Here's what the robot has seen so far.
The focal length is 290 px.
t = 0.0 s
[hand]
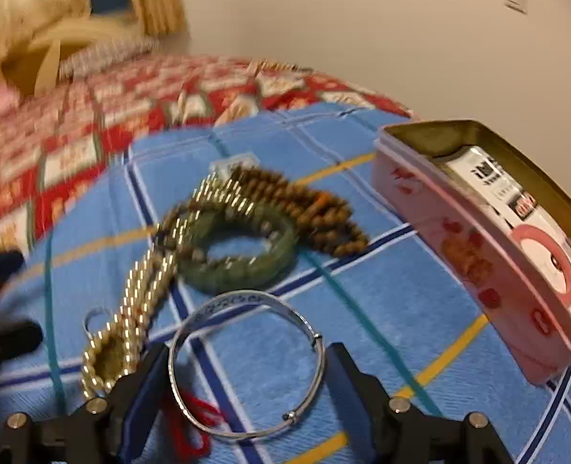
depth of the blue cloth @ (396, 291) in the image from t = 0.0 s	5.8 inches.
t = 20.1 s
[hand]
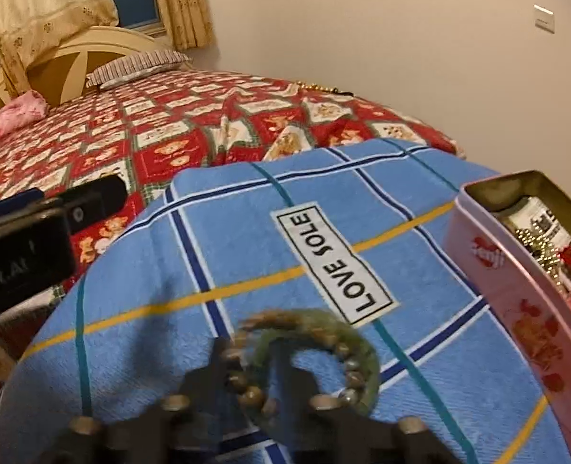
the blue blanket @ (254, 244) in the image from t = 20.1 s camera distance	7.0 inches.
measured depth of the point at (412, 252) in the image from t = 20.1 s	7.2 inches.
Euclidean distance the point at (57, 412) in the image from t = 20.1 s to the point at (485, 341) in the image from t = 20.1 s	9.1 inches.
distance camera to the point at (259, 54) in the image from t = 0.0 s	71.1 inches.
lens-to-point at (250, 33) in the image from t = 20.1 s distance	73.3 inches.
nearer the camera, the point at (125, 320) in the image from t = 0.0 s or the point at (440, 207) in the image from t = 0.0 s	The point at (125, 320) in the image from t = 0.0 s.
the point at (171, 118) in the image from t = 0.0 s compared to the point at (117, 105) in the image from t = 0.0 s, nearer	The point at (171, 118) in the image from t = 0.0 s.
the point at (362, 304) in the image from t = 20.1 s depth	6.0 inches.
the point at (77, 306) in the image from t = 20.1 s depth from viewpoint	5.4 inches.
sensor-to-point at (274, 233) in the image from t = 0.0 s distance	6.7 inches.
